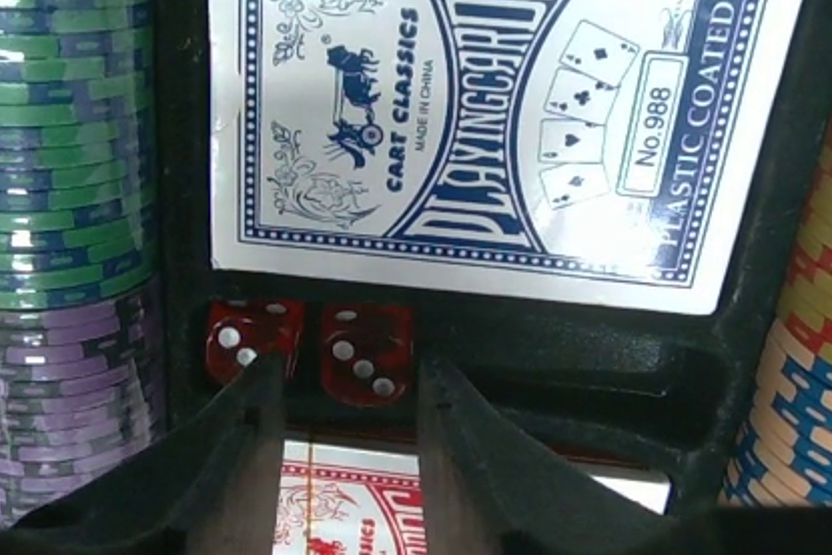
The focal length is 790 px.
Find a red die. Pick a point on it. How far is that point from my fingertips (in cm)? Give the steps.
Where the fingertips would meet: pixel (350, 371), depth: about 14.9 cm
Red die: pixel (367, 339), depth: about 14.8 cm
Forward = object depth - fingertip depth = 14.8 - 14.9 = -0.1 cm
Right of the fingertips: about 0.3 cm
Down from the fingertips: about -0.6 cm
Total distance = sqrt(forward^2 + right^2 + down^2) = sqrt((-0.1)^2 + 0.3^2 + (-0.6)^2) = 0.7 cm
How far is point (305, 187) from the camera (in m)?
0.14
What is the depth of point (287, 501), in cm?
16.3
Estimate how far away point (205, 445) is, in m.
0.10
